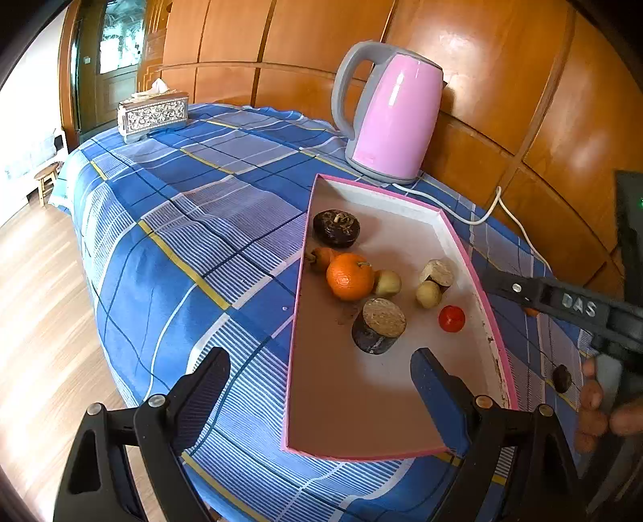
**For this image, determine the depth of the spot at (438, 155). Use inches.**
roughly 18.3 in

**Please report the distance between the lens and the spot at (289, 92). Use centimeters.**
roughly 55.7 cm

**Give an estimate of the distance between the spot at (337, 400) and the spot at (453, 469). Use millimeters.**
roughly 113 mm

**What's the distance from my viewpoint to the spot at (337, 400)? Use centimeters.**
roughly 14.8 cm

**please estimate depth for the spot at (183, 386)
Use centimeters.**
roughly 7.3 cm

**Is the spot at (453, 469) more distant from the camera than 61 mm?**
yes

